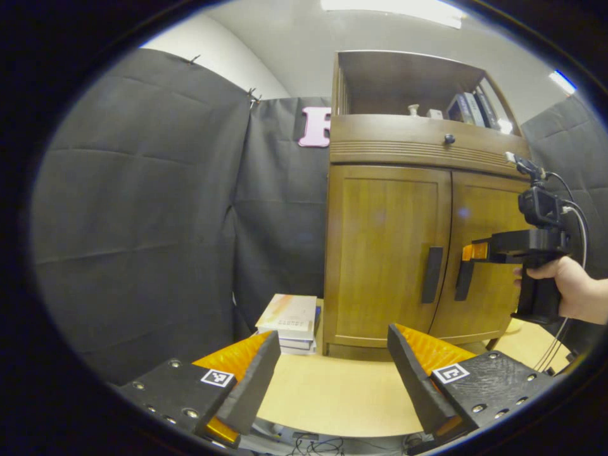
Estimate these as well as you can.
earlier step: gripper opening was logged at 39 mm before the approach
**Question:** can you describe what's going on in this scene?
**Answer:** a brown cabinet with two closed doors and an open top shelf stands on a pale surface, with dark curtains hung around it. a hand on the right holds a black gripper device near one of the door handles, and another gripper's jaws show at the bottom. there's also a small stack of books to the left of the cabinet.

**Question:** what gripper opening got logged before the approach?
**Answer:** the gripper opening was logged at 39 mm.

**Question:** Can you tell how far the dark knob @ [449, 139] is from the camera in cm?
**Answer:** 33.8 centimeters

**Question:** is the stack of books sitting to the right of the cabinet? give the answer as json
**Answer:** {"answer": "no"}

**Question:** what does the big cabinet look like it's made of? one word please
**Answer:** wood

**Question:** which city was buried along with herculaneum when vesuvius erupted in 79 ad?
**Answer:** pompeii was buried in that eruption.

